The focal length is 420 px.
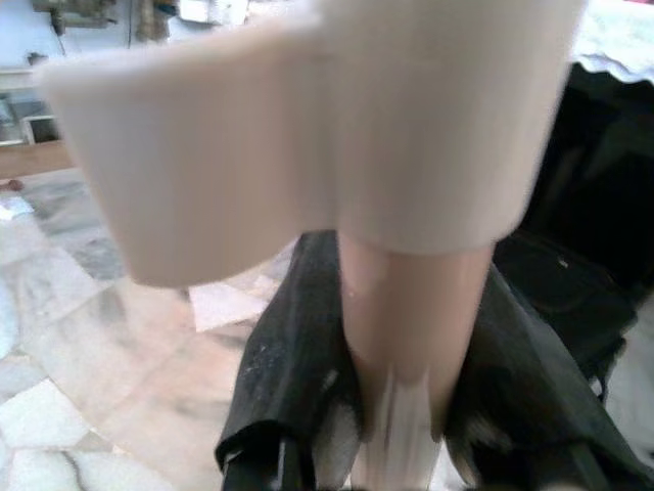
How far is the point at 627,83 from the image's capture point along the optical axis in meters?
0.776

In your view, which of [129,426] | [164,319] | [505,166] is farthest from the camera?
[164,319]

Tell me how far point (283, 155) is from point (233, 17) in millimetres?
1669

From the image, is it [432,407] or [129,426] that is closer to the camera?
[432,407]

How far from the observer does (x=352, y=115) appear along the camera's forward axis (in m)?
0.059

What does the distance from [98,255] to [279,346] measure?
1316 millimetres

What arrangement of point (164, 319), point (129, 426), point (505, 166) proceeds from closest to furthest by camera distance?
point (505, 166), point (129, 426), point (164, 319)

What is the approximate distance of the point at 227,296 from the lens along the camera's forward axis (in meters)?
1.099

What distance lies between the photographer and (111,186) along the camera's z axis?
0.203ft

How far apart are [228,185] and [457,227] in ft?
0.115

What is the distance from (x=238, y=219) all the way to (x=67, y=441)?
93.8 cm

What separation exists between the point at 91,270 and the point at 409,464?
1262mm

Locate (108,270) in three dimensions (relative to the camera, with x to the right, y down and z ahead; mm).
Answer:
(-621, 81, 1141)

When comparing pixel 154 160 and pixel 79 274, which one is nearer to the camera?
pixel 154 160

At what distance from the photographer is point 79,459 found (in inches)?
29.55

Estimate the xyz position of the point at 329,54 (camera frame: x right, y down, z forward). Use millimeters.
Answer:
(0, -26, 56)

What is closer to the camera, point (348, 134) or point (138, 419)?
point (348, 134)

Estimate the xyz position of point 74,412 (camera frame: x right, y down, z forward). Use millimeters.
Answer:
(-515, 342, 816)

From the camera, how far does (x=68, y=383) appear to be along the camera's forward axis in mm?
862

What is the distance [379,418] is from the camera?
0.065m

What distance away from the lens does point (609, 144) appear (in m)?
0.940

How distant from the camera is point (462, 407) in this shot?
0.062 m

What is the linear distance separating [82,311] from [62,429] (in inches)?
12.25
